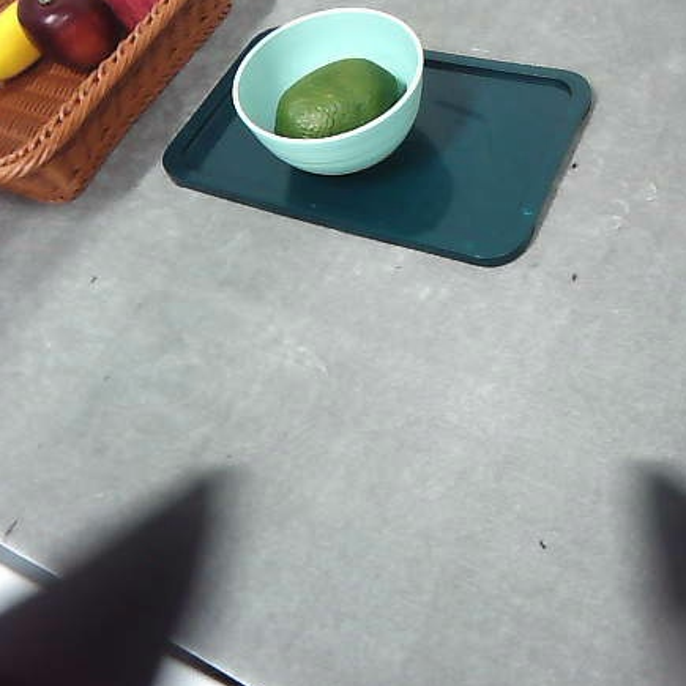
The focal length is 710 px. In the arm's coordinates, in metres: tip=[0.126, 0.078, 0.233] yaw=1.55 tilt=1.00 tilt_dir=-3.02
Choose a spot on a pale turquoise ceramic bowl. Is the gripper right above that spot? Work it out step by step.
Pale turquoise ceramic bowl: pixel (327, 152)
Going straight down, the gripper lands at: (538, 679)
Gap right in the image ≈ -0.094 m
Gap up in the image ≈ 0.266 m
Image right, in the arm's axes = (cos(yaw), sin(yaw)) = (cos(1.55), sin(1.55)) = (0.021, 1.000)
Image up, in the arm's axes = (-sin(yaw), cos(yaw)) = (-1.000, 0.021)
Move = gap right × image right + gap up × image up = -0.094 × (0.021, 1.000) + 0.266 × (-1.000, 0.021) = (-0.268, -0.088) m
New position = tip + move = (0.126, 0.078) + (-0.268, -0.088) = (-0.142, -0.010) m
Distance to move = √((-0.268)² + (-0.088)²) = 0.282 m
Lined up (within 0.02 m)? 0.282 ≥ 0.02, so no
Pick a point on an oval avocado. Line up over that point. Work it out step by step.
Oval avocado: pixel (335, 98)
Going straight down, the gripper lands at: (538, 679)
Gap right in the image ≈ -0.092 m
Gap up in the image ≈ 0.312 m
Image right, in the arm's axes = (cos(yaw), sin(yaw)) = (cos(1.55), sin(1.55)) = (0.021, 1.000)
Image up, in the arm's axes = (-sin(yaw), cos(yaw)) = (-1.000, 0.021)
Move = gap right × image right + gap up × image up = -0.092 × (0.021, 1.000) + 0.312 × (-1.000, 0.021) = (-0.314, -0.085) m
New position = tip + move = (0.126, 0.078) + (-0.314, -0.085) = (-0.188, -0.007) m
Distance to move = √((-0.314)² + (-0.085)²) = 0.325 m
Lined up to begin with (within 0.02 m)? 0.325 ≥ 0.02, so no
